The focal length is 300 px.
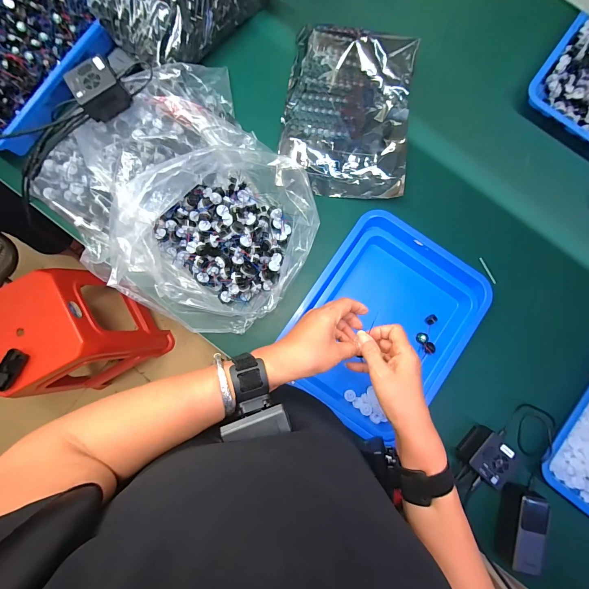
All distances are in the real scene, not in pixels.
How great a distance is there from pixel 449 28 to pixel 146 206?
734mm

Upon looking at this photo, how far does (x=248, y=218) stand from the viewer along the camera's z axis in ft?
1.775

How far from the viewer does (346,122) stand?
1.996 feet

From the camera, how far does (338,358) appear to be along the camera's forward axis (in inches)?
13.57

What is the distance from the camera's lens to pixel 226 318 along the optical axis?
562mm

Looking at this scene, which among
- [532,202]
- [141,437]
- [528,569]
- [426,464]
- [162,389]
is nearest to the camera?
[141,437]

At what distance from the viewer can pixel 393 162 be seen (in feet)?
1.950

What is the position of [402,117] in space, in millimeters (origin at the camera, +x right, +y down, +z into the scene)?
(219, -360, 601)

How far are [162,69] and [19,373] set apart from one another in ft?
2.875

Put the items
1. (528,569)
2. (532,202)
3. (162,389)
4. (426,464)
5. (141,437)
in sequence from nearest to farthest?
(141,437), (162,389), (426,464), (528,569), (532,202)

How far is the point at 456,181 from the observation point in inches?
27.22

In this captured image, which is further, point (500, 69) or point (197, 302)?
point (500, 69)

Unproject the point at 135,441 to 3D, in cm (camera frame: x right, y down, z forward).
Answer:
(-13.8, 12.7, 25.6)

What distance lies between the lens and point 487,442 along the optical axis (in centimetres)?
53.9

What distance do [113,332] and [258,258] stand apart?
732mm

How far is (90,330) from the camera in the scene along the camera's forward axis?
2.914 feet

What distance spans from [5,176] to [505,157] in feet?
3.507

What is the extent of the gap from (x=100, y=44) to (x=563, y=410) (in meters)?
1.182

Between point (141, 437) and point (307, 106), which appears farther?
point (307, 106)

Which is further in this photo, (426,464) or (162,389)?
(426,464)

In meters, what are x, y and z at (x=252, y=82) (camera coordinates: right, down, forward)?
(-0.105, -0.530, 0.740)

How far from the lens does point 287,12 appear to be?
66.5 centimetres

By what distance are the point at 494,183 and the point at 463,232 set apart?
122 mm
